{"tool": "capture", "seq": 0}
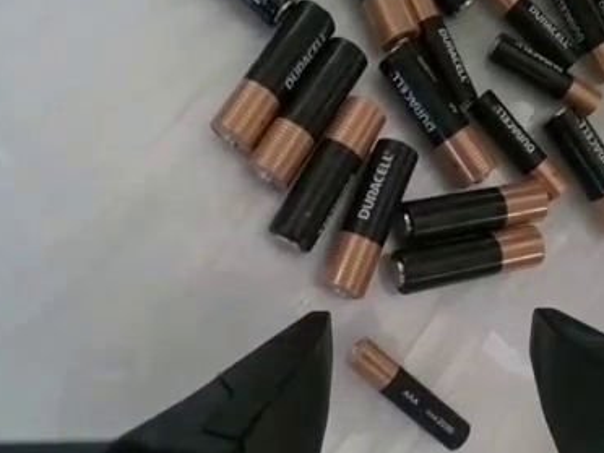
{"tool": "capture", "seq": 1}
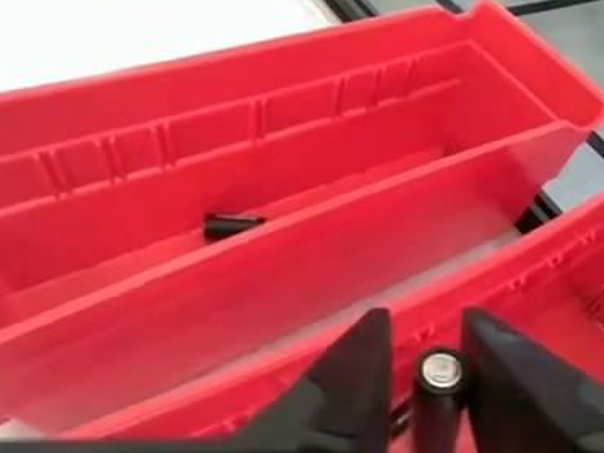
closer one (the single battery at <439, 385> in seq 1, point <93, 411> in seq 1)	The single battery at <439, 385> in seq 1
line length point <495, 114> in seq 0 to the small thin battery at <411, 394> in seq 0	94 mm
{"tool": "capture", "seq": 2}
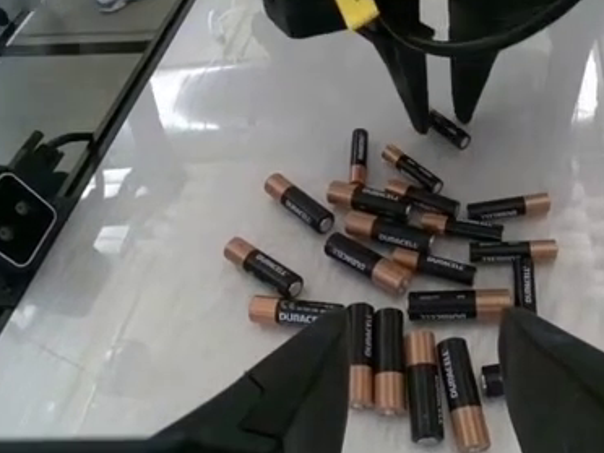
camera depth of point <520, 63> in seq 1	272 mm
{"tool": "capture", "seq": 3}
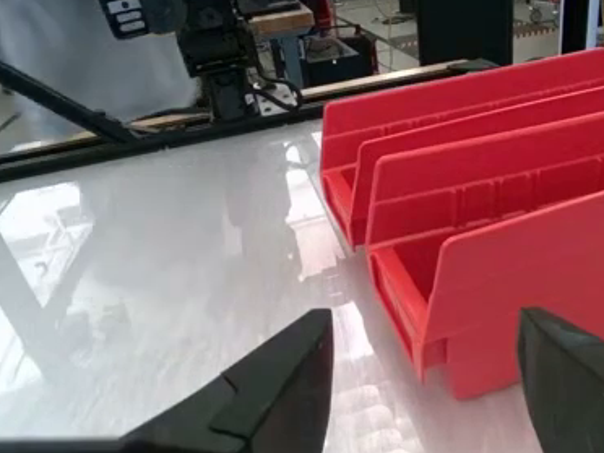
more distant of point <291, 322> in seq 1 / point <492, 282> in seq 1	Point <291, 322> in seq 1
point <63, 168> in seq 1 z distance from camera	239 mm
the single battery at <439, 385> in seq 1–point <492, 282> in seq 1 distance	109 mm
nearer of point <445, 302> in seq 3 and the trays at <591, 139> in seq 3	Point <445, 302> in seq 3
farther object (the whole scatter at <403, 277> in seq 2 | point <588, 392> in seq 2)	The whole scatter at <403, 277> in seq 2
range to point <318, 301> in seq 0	158 mm
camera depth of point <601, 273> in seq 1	258 mm
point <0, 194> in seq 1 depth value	235 mm
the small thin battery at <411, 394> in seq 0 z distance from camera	150 mm
